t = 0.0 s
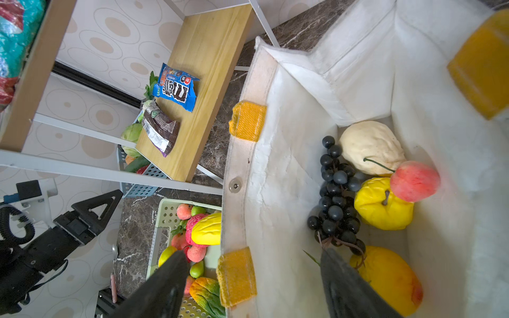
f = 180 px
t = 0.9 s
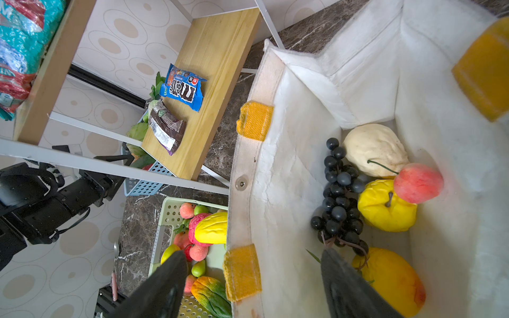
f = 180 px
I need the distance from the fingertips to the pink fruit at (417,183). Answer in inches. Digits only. 7.6
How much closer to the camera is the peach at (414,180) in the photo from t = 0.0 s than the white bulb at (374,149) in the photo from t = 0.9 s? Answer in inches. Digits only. 2.2
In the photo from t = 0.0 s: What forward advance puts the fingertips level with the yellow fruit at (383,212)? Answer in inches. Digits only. 4.1
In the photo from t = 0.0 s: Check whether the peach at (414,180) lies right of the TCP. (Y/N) Y
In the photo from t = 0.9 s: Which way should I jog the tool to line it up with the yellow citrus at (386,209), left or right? right
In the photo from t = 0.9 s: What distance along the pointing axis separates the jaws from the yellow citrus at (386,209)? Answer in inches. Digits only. 4.3
